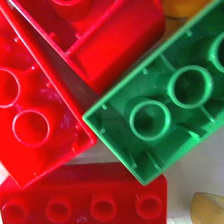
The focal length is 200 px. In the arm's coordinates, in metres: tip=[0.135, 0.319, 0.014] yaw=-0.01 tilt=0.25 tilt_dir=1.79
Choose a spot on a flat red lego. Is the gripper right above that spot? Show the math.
Flat red lego: at (83, 217)
Where the gripper would land: (89, 205)
Gap right in the picture ≈ -0.001 m
Gap up in the picture ≈ 0.002 m
Picture right, in the arm's axes = (cos(yaw), sin(yaw)) = (cos(-0.01), sin(-0.01)) = (1.000, -0.010)
Picture up, in the arm's axes = (-sin(yaw), cos(yaw)) = (0.010, 1.000)
Move = gap right × picture right + gap up × picture up = -0.001 × (1.000, -0.010) + 0.002 × (0.010, 1.000) = (-0.001, 0.002) m
Goal = tip + move = (0.135, 0.319) + (-0.001, 0.002) = (0.134, 0.321) m
Length of the move = √((-0.001)² + 0.002²) = 0.002 m
Lined up (within 0.02 m)? 0.002 < 0.02, so yes
